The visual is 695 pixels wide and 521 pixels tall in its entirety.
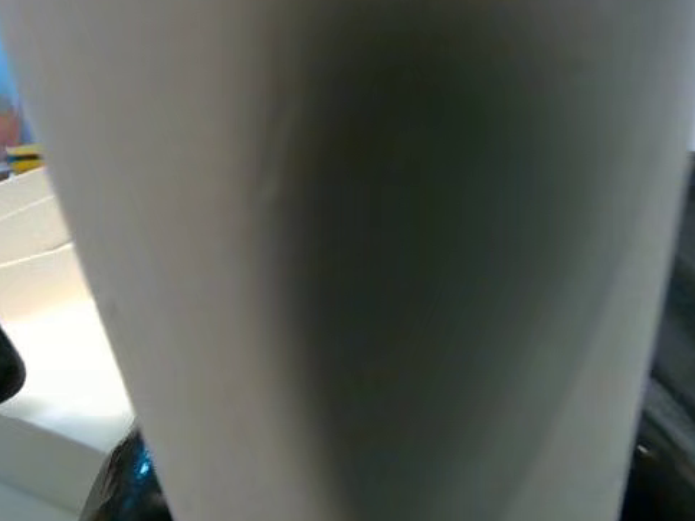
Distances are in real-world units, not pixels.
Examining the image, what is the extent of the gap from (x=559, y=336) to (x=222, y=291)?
0.105ft

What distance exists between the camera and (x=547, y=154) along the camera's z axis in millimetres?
49

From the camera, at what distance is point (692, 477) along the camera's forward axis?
0.07 m

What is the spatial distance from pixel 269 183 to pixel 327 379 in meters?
0.02

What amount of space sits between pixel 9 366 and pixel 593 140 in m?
0.11

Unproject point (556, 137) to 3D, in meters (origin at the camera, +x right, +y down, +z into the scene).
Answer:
(0.017, -0.010, 0.049)

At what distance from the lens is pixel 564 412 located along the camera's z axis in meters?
0.06

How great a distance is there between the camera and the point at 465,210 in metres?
0.05

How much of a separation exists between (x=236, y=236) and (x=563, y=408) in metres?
0.04

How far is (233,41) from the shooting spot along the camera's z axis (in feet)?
0.14

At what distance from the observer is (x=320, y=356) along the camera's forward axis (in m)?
0.05

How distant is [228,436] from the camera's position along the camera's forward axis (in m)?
0.06

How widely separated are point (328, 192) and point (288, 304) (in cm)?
1.0

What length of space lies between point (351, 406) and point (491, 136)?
0.03 metres

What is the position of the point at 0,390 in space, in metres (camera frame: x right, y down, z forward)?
(-0.067, 0.025, 0.109)

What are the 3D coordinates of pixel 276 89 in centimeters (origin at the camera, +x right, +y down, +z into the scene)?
(-0.5, -1.3, 4.3)

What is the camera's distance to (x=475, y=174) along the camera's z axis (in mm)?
47

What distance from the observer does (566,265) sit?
2.17 inches
